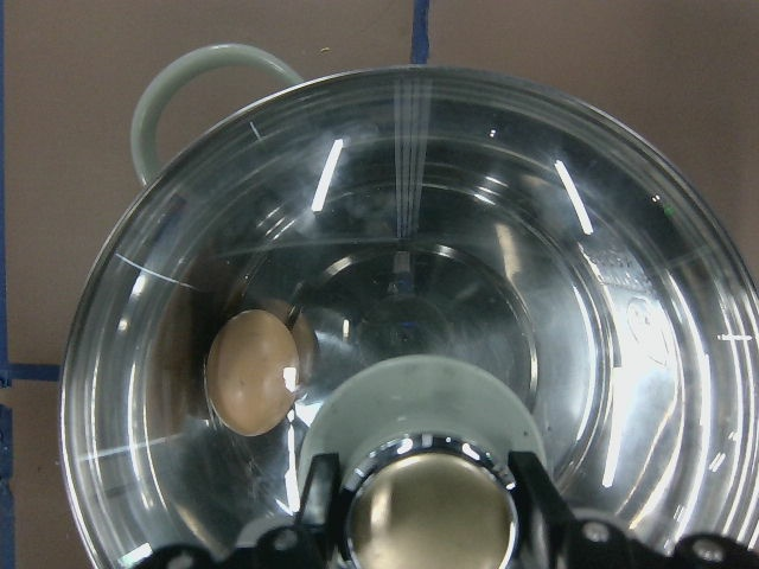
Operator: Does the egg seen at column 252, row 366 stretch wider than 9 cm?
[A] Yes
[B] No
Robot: B
